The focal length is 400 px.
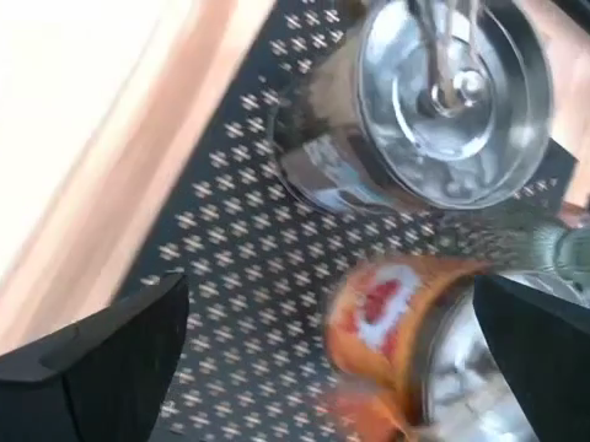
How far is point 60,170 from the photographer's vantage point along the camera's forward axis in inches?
11.29

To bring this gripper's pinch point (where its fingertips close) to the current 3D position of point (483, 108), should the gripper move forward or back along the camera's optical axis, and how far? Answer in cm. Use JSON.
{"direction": "forward", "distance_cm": 2.3}

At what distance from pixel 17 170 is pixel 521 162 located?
308 mm

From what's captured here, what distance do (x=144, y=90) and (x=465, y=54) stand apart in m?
0.249

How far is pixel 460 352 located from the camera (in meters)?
0.126

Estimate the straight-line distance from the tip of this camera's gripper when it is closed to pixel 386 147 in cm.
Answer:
4.5

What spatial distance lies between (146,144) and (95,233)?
77mm

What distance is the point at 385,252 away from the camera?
0.214 meters

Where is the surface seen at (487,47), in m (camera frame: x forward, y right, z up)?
(0.132, 0.065, 0.058)

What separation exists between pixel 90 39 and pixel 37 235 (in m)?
0.147

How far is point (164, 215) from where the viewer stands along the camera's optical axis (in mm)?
179

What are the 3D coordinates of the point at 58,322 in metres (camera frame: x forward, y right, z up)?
(0.285, -0.170, -0.073)

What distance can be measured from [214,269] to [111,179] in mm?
158

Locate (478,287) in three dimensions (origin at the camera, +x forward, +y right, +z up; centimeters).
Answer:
(10.5, 4.9, -1.8)

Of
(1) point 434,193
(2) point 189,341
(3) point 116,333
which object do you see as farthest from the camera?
(2) point 189,341

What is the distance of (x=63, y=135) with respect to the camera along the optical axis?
11.32 inches

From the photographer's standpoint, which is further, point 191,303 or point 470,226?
point 470,226

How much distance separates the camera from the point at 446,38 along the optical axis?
0.127 meters

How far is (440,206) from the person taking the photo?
12.1 cm

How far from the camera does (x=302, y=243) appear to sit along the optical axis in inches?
7.87

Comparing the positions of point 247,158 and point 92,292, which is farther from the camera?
point 92,292

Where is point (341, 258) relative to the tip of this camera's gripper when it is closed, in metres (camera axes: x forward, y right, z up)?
(0.097, 0.012, 0.001)

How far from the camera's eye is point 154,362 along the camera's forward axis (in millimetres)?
84

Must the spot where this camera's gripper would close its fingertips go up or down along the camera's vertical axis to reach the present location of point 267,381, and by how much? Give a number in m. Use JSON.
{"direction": "down", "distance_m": 0.058}

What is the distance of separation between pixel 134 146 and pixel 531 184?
0.278 meters

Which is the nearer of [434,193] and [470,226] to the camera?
[434,193]

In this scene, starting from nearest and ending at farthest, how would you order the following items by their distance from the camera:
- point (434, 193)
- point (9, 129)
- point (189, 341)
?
point (434, 193) < point (189, 341) < point (9, 129)
